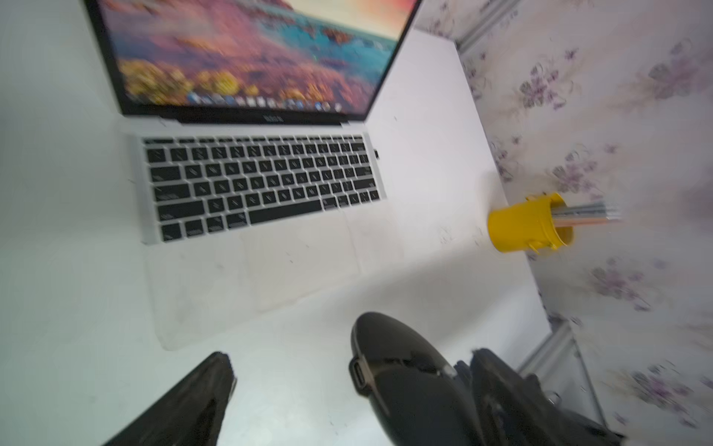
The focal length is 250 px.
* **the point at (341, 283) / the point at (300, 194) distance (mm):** 120
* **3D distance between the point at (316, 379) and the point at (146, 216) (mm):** 238
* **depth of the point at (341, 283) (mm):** 329
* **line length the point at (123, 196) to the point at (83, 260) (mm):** 59
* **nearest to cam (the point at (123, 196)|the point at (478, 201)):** point at (123, 196)
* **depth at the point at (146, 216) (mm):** 238
